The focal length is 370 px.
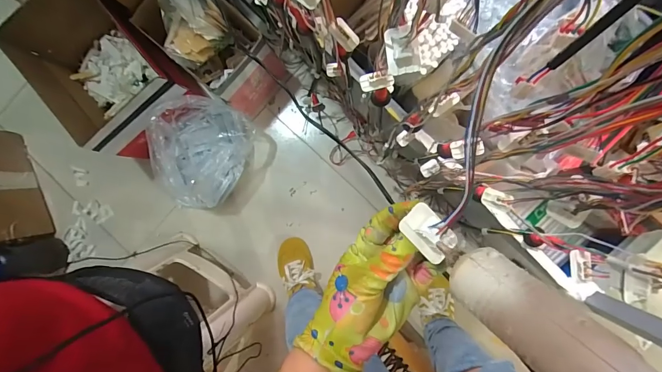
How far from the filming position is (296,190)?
1062 mm

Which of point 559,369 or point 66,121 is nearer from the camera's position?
point 559,369

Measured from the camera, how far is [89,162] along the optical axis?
1.129m

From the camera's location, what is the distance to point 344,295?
0.935ft

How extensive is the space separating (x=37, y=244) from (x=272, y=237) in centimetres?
68.6

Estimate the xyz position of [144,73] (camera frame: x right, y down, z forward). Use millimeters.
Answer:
(-535, -323, 1060)

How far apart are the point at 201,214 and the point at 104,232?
342mm

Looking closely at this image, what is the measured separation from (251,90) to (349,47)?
1.739ft

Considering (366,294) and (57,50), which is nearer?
(366,294)

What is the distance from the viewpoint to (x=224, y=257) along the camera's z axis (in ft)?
3.459

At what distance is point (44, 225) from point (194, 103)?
2.176 feet

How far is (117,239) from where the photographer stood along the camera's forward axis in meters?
1.134

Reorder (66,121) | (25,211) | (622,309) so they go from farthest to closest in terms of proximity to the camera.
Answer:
1. (25,211)
2. (66,121)
3. (622,309)

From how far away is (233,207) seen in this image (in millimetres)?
1064

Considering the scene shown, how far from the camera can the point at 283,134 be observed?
3.460 feet

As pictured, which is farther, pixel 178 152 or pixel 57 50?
pixel 57 50

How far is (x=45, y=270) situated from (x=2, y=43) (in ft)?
2.001

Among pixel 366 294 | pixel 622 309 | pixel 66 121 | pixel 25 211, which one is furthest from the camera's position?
pixel 25 211

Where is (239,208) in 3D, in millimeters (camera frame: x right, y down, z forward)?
(-267, 67, 1065)

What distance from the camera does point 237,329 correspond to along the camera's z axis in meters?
0.834

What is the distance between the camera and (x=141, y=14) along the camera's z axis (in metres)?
0.870

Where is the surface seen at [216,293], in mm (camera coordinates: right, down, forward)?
(-342, 323, 1090)

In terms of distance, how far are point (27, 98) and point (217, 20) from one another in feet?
2.757
